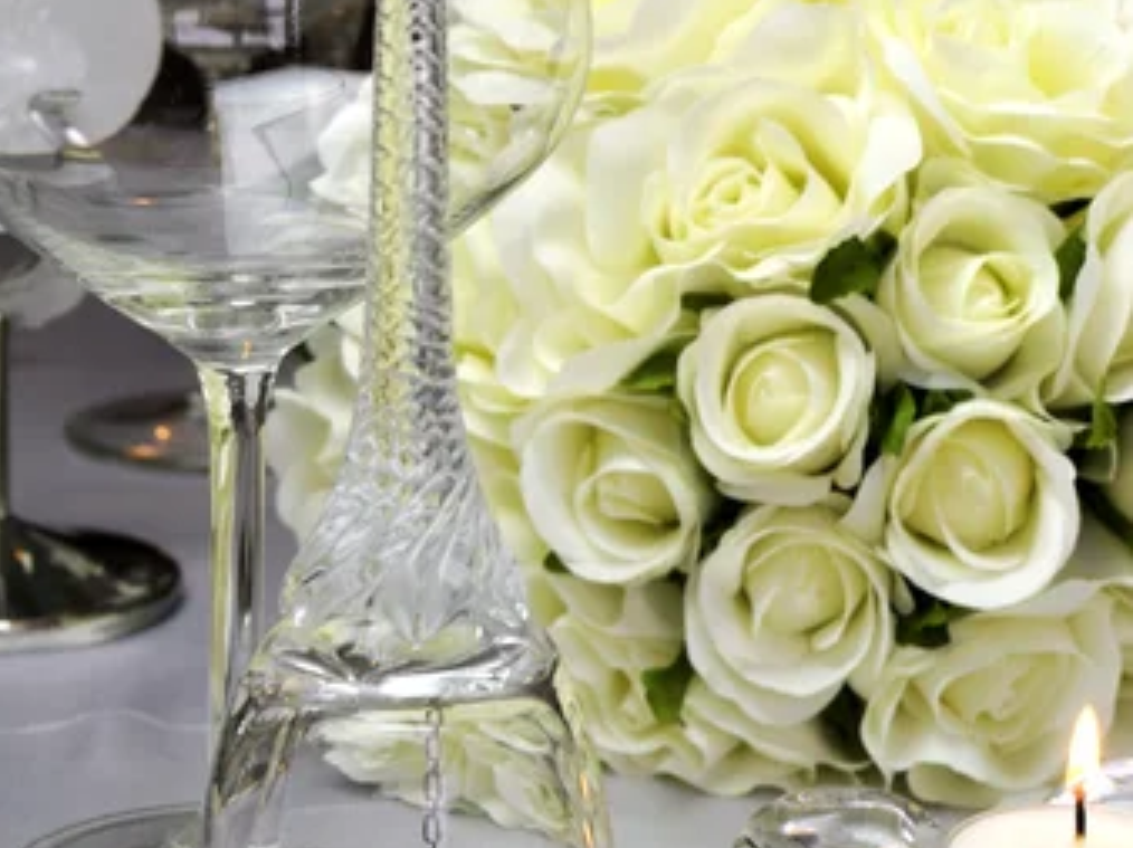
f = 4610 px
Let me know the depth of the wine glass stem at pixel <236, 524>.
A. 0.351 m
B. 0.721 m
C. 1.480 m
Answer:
B.
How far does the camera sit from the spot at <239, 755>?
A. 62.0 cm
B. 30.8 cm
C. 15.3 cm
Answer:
A.
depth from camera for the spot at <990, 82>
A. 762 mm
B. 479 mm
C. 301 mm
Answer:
A.
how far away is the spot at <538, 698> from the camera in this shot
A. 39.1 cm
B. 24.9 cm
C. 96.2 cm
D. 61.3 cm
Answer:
D.
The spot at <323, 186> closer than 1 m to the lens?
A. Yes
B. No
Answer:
A.
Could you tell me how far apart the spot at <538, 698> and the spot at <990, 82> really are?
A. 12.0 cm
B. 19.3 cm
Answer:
B.
